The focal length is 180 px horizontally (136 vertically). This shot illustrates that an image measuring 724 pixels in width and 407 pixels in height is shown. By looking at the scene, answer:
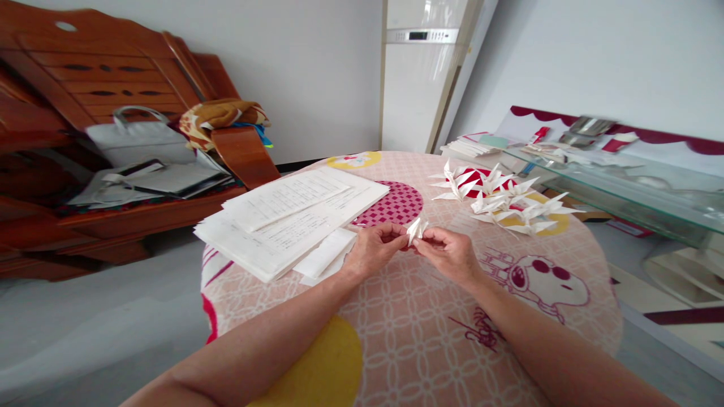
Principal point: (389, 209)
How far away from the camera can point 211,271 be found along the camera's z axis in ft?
1.02

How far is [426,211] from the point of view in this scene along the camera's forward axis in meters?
0.45

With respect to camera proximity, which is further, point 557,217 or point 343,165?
point 343,165

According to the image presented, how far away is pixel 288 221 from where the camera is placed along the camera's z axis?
0.39 m

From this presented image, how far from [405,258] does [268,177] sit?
730 millimetres

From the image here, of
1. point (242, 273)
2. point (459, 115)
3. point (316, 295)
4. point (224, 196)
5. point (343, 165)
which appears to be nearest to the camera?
point (316, 295)

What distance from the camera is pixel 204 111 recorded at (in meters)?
0.69

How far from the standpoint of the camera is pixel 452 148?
3.280 ft

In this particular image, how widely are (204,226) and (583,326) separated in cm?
71.4

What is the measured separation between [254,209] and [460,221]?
48.4 cm

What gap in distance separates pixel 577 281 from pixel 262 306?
1.745 ft

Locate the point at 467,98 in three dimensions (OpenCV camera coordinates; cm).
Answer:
(53.4, -100.5, 121.6)

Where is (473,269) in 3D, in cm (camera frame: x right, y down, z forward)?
(11.5, 10.8, 24.1)

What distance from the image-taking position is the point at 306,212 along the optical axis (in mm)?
412

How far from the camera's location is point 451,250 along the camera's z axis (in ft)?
0.82

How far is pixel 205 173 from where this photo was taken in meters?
0.74

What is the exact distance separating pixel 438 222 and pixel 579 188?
3.762ft

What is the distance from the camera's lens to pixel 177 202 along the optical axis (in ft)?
2.28

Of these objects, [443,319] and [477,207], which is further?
[477,207]

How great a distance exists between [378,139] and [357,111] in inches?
11.79

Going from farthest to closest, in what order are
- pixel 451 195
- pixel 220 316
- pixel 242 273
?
1. pixel 451 195
2. pixel 242 273
3. pixel 220 316

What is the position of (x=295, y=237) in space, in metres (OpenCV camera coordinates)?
(-0.186, 0.075, 0.355)

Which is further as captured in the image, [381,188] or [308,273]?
[381,188]
